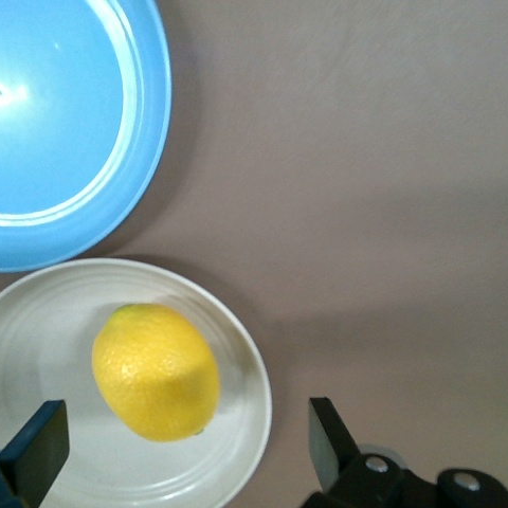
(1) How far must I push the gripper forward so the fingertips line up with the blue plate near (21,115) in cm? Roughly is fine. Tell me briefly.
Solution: Approximately 8 centimetres.
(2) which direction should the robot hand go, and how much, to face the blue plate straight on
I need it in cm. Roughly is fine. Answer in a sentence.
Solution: The move is 10 centimetres to the left and 13 centimetres up.
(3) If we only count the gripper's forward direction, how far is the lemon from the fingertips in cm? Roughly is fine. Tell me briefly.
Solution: The lemon is 5 centimetres ahead.
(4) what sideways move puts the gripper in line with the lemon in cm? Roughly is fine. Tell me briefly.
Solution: That's 2 centimetres to the left.
